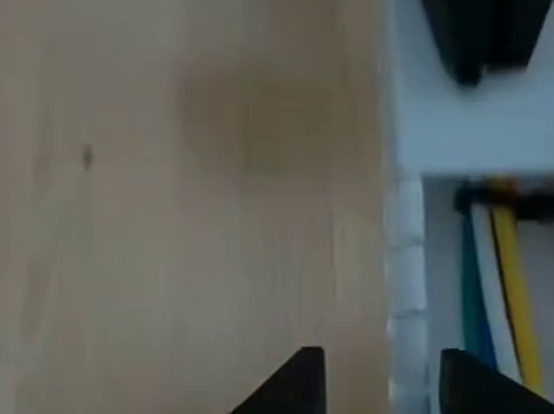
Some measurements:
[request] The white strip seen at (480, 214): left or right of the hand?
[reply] right
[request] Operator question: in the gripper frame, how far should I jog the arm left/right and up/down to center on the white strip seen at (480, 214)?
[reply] 0.026 metres to the right and 0.023 metres up
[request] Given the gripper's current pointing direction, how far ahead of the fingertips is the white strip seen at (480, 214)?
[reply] around 0.035 metres
